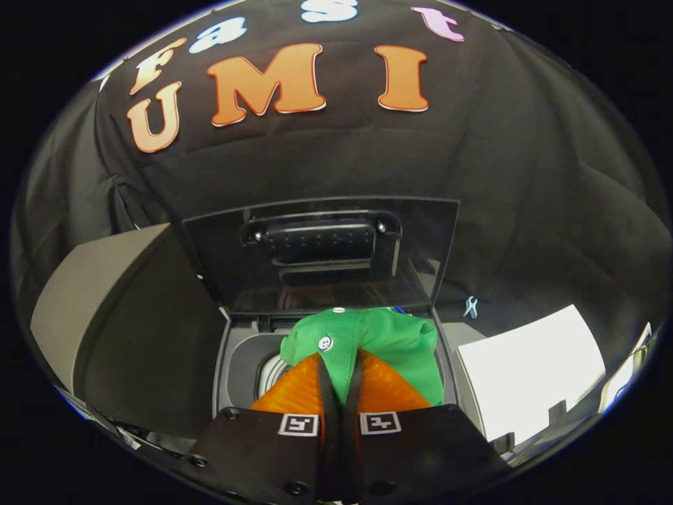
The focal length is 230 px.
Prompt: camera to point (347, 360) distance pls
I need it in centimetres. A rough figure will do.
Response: 12 centimetres

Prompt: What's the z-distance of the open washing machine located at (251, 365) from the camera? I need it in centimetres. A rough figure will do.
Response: 34 centimetres

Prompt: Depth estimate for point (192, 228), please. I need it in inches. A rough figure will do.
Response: 11 inches

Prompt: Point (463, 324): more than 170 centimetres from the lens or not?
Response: no

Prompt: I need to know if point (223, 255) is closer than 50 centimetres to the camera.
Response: yes

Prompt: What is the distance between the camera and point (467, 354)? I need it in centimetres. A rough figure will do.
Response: 43 centimetres

